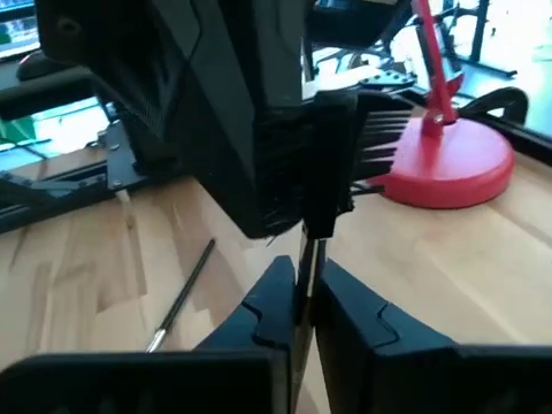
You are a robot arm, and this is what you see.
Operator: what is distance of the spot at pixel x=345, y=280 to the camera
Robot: 89 mm.
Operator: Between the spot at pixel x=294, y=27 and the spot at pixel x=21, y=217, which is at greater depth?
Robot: The spot at pixel x=21, y=217.
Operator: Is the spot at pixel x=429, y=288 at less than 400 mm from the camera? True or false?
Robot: True.
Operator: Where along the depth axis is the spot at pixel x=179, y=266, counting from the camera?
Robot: 338 mm.
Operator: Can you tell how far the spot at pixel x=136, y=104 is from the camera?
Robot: 96 mm.
